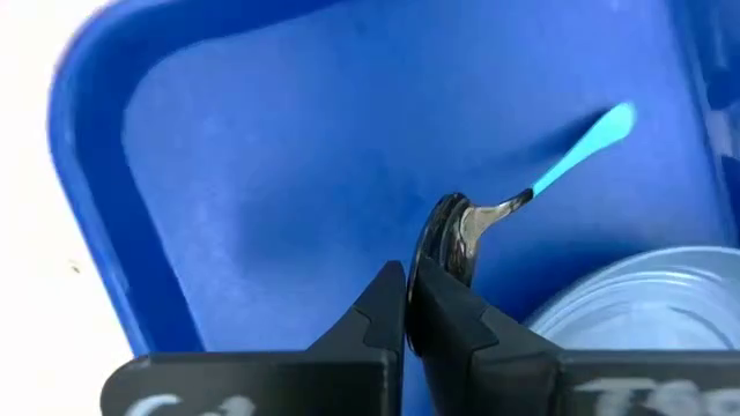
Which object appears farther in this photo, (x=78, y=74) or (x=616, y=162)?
(x=616, y=162)

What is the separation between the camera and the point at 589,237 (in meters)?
0.216

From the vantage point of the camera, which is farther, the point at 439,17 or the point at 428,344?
the point at 439,17

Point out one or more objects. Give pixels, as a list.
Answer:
- spoon (508, 208)

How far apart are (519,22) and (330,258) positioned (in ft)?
0.533

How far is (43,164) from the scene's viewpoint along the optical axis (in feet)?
0.582

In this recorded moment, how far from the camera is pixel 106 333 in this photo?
186 millimetres

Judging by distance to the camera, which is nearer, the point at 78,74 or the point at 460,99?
the point at 78,74

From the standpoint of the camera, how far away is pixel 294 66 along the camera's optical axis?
188mm

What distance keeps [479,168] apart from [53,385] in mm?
244

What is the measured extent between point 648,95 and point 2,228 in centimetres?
34.6

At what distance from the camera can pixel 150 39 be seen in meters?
0.170

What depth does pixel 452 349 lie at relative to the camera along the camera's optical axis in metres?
0.067

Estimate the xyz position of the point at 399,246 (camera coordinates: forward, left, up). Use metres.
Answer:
(0.201, -0.014, -0.019)

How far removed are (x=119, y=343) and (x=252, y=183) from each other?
0.347ft

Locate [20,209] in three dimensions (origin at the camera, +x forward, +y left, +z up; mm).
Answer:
(178, 169, 1)

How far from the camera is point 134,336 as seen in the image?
166 millimetres

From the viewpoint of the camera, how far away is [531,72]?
0.204 m
